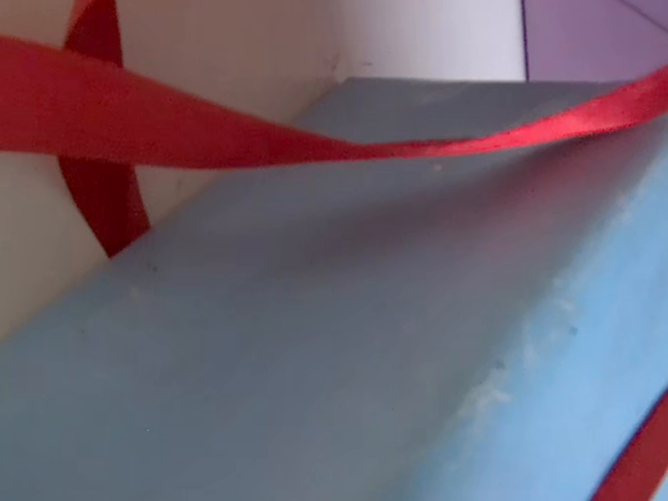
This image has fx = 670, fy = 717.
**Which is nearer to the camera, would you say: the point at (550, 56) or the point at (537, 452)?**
the point at (537, 452)

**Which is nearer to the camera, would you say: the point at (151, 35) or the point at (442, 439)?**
the point at (442, 439)

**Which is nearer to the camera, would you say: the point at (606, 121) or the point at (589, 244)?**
the point at (589, 244)

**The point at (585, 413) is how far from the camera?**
11.5 cm

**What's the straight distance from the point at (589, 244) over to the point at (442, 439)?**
4.2 cm

